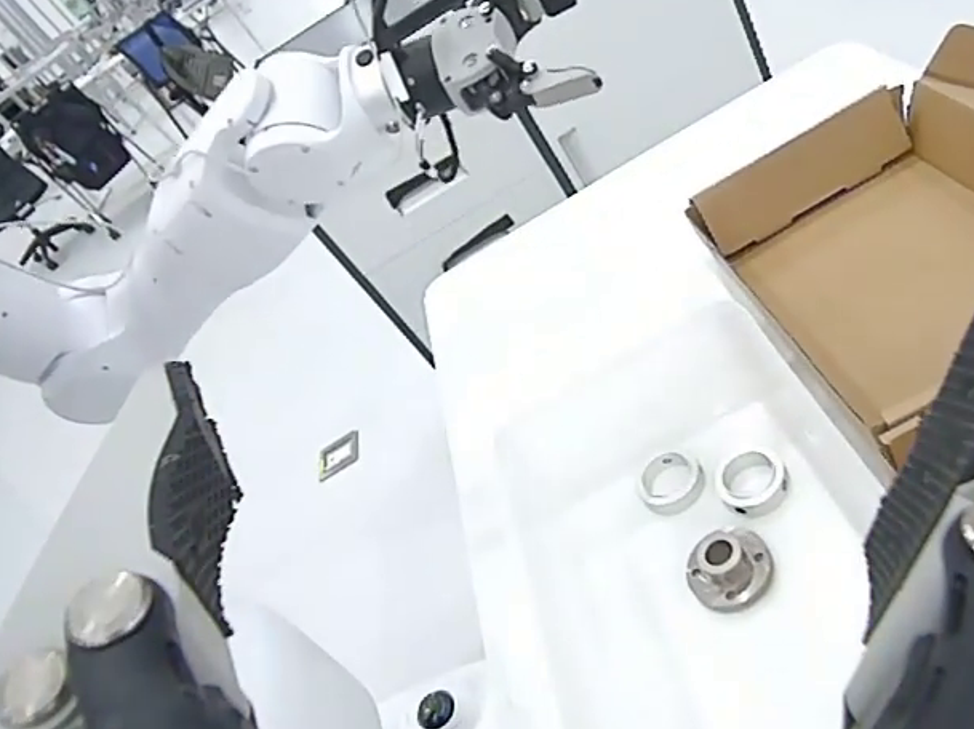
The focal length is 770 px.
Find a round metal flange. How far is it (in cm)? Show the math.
Position in the image: (733, 561)
Endpoints: (686, 570), (774, 570)
Apparent size = 774 - 686 = 88 px
Real size ≈ 5.5 cm
Depth = focal length × real size / apparent size = 770 × 5.5 / 88 = 48.1 cm
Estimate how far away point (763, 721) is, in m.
0.421
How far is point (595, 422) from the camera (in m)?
0.642
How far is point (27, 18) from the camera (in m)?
5.175
